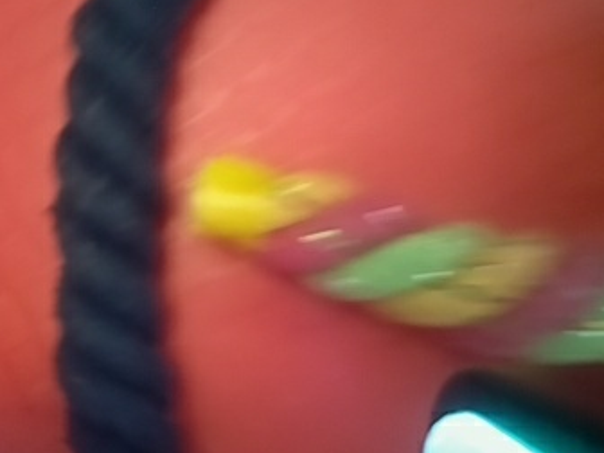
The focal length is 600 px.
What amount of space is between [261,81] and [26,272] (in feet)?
0.178

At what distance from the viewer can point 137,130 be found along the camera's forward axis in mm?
95

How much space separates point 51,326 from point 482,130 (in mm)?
83

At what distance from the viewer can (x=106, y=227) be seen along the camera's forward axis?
0.093 m

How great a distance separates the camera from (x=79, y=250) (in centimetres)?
9.3

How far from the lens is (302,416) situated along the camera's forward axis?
102 millimetres

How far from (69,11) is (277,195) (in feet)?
0.178

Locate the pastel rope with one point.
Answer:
(464,283)

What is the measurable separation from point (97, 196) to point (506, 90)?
2.81 inches

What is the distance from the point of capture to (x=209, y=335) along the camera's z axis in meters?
0.101

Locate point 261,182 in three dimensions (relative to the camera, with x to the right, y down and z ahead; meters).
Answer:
(-0.006, -0.007, 0.089)

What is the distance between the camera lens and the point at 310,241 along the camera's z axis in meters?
0.088

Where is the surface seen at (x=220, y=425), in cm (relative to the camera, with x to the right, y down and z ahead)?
(-1.4, 3.4, 10.1)

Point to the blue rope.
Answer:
(117,301)

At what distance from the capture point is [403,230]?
9.0 centimetres

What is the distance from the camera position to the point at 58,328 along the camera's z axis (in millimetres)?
100
